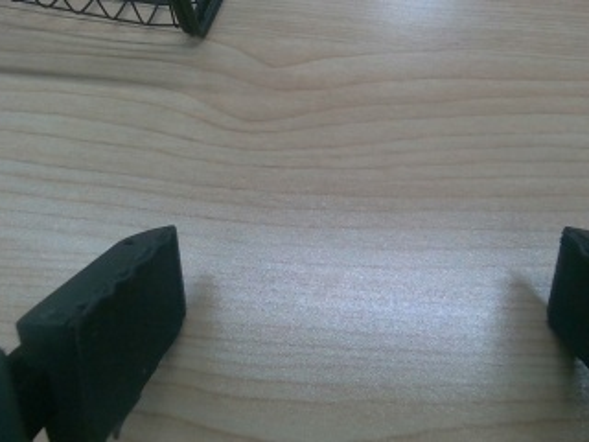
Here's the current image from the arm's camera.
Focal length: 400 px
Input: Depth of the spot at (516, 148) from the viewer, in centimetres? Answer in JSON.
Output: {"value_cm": 11.7}
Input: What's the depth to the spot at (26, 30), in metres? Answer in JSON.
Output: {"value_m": 0.156}
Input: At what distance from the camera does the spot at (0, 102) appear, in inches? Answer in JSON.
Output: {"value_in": 5.5}
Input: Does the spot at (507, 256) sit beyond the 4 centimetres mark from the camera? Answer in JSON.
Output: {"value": true}
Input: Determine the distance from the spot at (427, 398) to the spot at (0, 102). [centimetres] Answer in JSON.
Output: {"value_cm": 15.9}
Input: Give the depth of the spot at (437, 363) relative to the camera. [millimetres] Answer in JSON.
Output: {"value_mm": 93}
